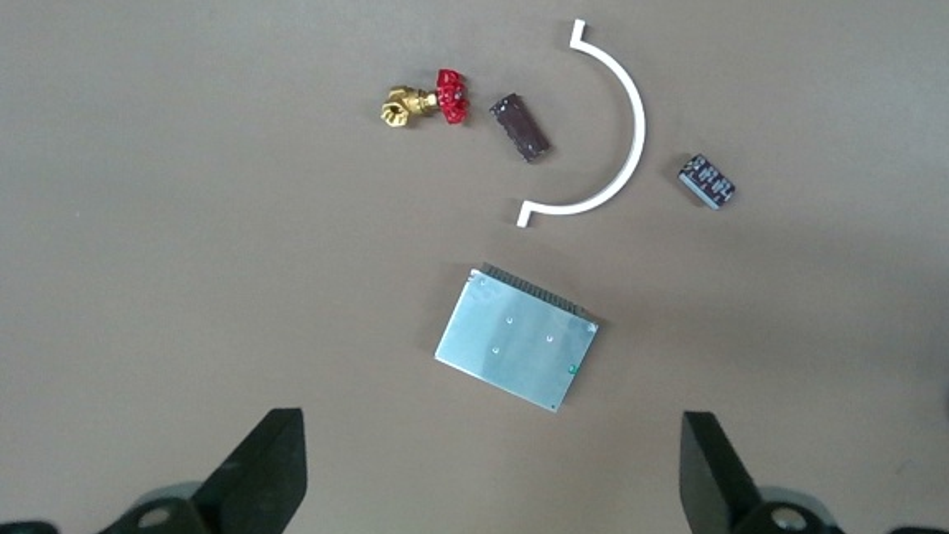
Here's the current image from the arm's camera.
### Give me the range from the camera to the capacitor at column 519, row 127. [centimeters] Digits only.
59.1

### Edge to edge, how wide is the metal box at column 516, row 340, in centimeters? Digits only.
13.1

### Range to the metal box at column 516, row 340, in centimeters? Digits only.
60.7

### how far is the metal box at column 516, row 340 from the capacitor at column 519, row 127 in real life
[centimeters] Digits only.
20.0

